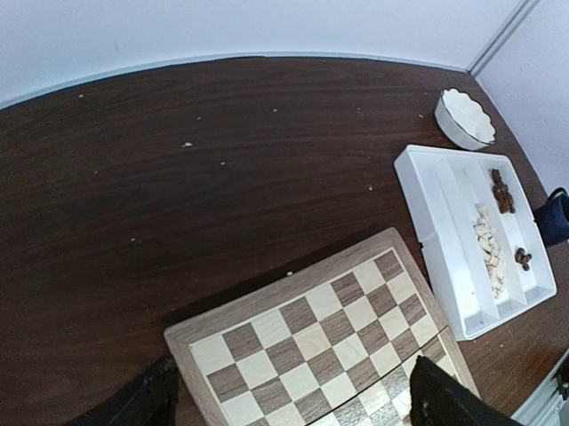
Is the point at (384,342) set back farther from the camera than the point at (304,31)?
1) No 2) Yes
1
Distance, the point at (57,344) to the point at (241,267)?
1) 144 mm 2) 229 mm
2
Which is the far one, the point at (166,410) or the point at (236,272)?
1) the point at (236,272) 2) the point at (166,410)
1
What's the camera's distance to the point at (57,344)?
1) 233 mm 2) 499 mm 3) 51 mm 4) 109 mm
1
